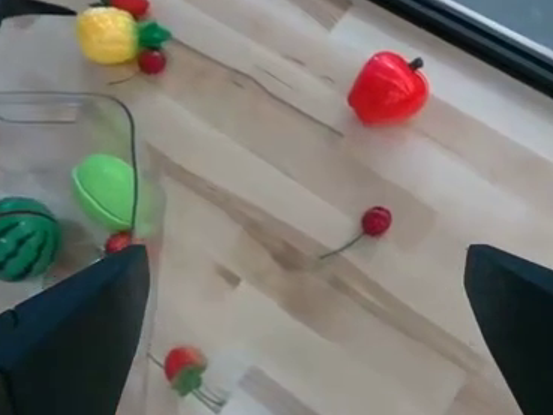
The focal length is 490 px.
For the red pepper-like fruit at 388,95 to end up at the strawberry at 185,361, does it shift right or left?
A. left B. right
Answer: A.
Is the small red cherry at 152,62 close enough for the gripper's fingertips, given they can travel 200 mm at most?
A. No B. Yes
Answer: A.
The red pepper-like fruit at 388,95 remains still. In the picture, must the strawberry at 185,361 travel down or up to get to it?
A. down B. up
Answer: B.
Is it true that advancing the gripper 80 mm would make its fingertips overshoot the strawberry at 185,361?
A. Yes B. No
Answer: B.
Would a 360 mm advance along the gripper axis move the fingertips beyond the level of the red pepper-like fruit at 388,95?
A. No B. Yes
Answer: B.
